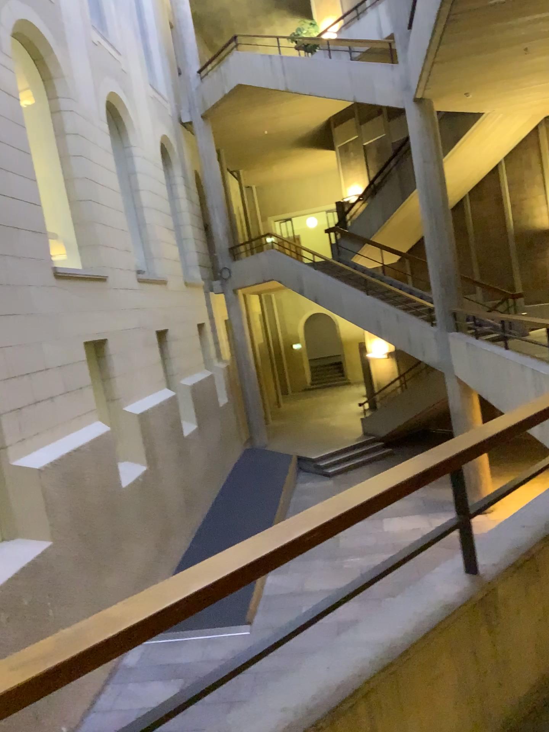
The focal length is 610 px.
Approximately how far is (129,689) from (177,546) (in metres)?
0.31

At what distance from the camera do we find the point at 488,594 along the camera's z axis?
199 centimetres

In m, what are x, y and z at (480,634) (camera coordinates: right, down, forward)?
(0.66, 0.89, 1.95)

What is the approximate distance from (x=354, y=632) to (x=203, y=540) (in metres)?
0.63

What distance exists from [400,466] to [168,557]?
30.2 inches

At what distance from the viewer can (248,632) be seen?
4.83 feet

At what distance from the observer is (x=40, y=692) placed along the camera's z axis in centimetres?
108

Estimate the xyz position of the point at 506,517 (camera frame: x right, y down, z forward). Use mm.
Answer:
(915, 627, 2389)

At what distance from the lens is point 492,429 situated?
212cm

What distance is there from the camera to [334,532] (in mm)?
1599

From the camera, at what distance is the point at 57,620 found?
122 cm

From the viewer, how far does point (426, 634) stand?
1789mm

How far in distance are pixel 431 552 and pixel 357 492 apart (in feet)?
1.73

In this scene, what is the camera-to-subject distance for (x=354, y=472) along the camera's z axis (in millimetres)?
1896

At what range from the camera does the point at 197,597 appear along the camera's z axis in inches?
51.2

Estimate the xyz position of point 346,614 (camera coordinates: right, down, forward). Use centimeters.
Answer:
(22, 78, 185)
